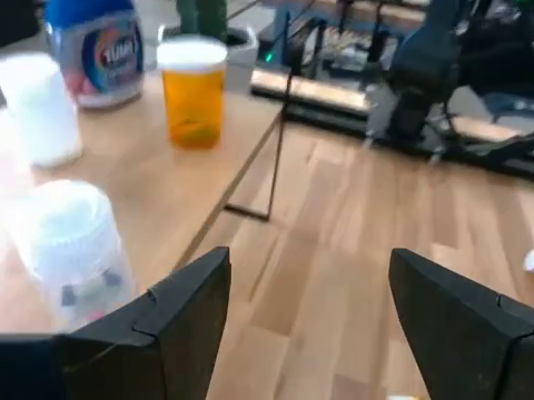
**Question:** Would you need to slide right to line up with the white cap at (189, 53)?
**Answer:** no

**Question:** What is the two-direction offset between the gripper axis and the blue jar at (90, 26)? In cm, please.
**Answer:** 14.7 cm left; 8.7 cm up

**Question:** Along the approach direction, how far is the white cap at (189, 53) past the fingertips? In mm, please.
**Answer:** 159 mm

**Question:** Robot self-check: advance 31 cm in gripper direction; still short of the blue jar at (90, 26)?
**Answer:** no

